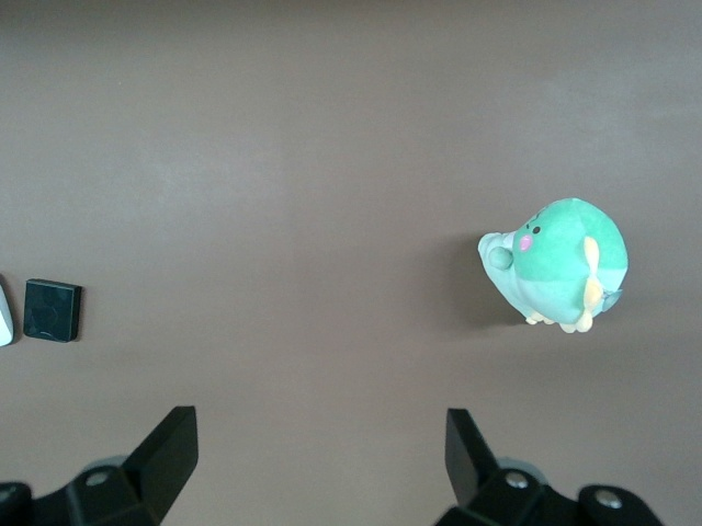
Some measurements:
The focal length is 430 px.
### Give an estimate of the distance between the phone at (53, 311) and the point at (405, 80). I need it in cm. Roughly is fine. Say it as you would aloud.
fifty-nine centimetres

### How far is the phone at (53, 311) from me, looking through this camera (cm)? Roughly is fine. Say it as you would aloud.
sixty-one centimetres

### The point at (532, 332) — depth (cm)? Roughly is fine. Say it as you would aloud.
fifty-eight centimetres

### Next: the point at (600, 358) or the point at (564, 317), which is closer to the camera?
the point at (564, 317)

### The point at (578, 29) is how far from the camera (cm)? Roughly is fine. Say it as you would aloud.
fifty-four centimetres

### How much distance separates the camera from the point at (70, 106) (cm)? Roughly is fine. Say it as you would aloud.
fifty-nine centimetres

### i need the depth for the point at (405, 80)
I need it in cm. Roughly is fine. Say it as you would aloud.
fifty-six centimetres

### How far from the camera would you say the point at (459, 25) is (cm)? Roughly is fine. Say it as you would aloud.
fifty-five centimetres

